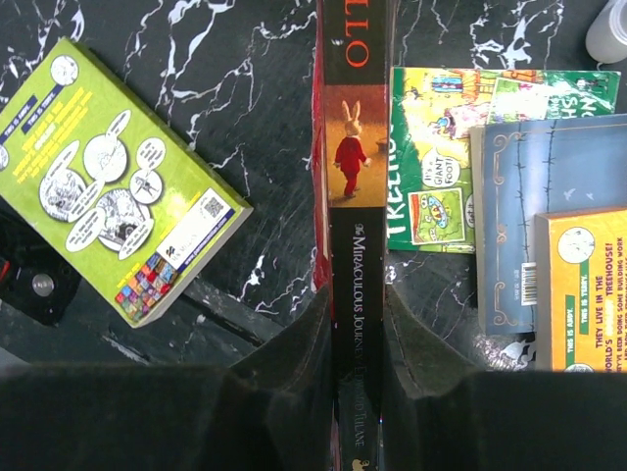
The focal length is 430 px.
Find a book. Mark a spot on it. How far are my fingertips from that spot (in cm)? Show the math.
Where the fingertips would meet: at (340, 290), depth ≈ 14.9 cm
Book: at (95, 172), depth ≈ 33.3 cm
Forward = object depth - fingertip depth = 33.3 - 14.9 = 18.4 cm
Right of the fingertips ≈ -20.4 cm
Down from the fingertips ≈ -7.1 cm
Total distance = √(forward² + right² + down²) = √(18.4² + (-20.4)² + (-7.1)²) = 28.4 cm
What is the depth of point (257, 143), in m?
0.343
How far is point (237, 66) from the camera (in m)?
0.339
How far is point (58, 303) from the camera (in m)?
0.370
